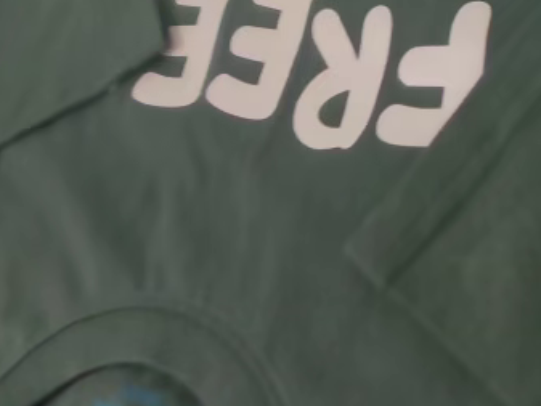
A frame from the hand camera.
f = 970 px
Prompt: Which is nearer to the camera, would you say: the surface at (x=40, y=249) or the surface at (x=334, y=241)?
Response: the surface at (x=334, y=241)

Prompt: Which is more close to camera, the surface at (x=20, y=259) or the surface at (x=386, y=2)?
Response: the surface at (x=386, y=2)

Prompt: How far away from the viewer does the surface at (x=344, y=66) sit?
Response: around 325 mm

